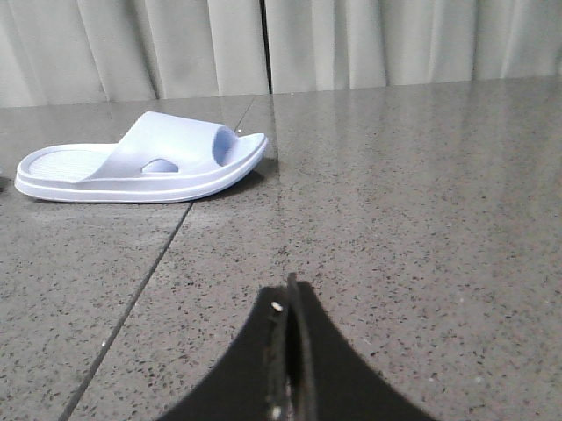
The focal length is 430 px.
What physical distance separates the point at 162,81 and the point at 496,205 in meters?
0.60

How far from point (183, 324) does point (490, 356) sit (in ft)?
0.51

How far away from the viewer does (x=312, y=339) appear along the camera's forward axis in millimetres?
84

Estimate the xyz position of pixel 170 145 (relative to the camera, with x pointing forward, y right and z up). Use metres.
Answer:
(0.383, -0.095, 0.049)

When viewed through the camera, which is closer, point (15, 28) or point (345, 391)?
point (345, 391)

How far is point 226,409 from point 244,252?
23.5cm

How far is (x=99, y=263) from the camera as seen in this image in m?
0.30

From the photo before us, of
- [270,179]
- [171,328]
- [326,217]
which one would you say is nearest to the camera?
[171,328]

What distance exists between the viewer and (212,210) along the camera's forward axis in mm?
358

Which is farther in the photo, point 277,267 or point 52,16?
point 52,16

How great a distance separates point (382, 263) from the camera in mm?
273

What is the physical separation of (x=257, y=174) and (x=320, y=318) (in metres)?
0.33

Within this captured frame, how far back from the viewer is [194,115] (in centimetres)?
63.9

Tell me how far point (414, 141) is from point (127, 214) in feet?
0.98

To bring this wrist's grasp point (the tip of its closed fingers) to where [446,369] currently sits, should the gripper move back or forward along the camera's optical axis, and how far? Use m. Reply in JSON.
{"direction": "forward", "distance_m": 0.081}

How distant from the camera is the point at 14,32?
0.73 m

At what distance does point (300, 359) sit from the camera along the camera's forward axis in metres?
0.08

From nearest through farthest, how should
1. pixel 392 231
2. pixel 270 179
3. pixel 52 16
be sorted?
pixel 392 231
pixel 270 179
pixel 52 16

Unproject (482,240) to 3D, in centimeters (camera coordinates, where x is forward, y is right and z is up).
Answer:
(28.7, 13.4, -2.7)

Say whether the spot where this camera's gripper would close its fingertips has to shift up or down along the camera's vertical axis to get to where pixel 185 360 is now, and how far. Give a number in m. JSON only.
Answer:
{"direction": "down", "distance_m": 0.047}

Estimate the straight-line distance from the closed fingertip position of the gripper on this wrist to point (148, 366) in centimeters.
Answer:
12.8

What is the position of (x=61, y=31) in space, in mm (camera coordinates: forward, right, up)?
(721, -358, 280)

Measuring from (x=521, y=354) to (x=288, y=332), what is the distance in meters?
0.16

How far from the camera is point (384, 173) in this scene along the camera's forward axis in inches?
15.65

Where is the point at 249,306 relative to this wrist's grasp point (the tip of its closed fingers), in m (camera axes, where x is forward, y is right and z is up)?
(0.130, -0.019, -0.029)

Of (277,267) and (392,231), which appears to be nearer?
(277,267)

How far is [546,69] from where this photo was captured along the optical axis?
2.244 ft
